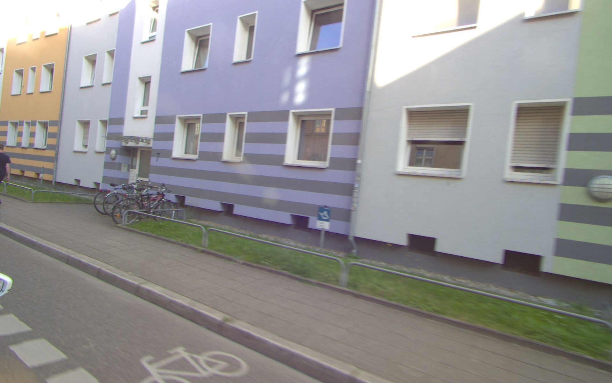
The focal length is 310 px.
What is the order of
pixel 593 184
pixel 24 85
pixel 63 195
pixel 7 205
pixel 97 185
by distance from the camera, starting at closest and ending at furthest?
pixel 593 184 → pixel 7 205 → pixel 63 195 → pixel 97 185 → pixel 24 85

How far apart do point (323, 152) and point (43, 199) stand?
10303 millimetres

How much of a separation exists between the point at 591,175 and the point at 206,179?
8892 millimetres

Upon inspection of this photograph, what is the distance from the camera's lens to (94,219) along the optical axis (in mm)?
8582

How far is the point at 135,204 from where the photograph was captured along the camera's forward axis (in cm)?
818

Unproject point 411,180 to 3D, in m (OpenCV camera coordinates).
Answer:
(2.14, -0.39, 6.44)

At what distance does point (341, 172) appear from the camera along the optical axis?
724 centimetres

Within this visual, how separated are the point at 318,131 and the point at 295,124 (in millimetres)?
622

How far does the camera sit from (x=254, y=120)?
8.64m

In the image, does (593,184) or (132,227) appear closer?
(593,184)

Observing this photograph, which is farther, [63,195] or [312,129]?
[63,195]

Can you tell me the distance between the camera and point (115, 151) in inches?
483

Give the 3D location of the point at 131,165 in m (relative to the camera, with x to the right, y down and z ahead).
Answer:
(-7.01, -1.32, 12.56)

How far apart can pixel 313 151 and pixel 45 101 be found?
15548 mm

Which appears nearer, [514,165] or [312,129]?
[514,165]

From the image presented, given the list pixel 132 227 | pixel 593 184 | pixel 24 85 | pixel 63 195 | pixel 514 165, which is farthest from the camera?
pixel 24 85

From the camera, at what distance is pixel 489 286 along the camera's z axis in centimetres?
567

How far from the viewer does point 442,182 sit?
6112 millimetres

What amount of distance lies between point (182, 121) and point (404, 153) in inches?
297

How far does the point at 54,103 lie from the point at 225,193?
12340 millimetres

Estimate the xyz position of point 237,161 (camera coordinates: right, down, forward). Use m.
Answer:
(-2.08, -1.12, 9.38)

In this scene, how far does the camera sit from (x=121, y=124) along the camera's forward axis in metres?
12.2

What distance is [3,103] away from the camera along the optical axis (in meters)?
18.0
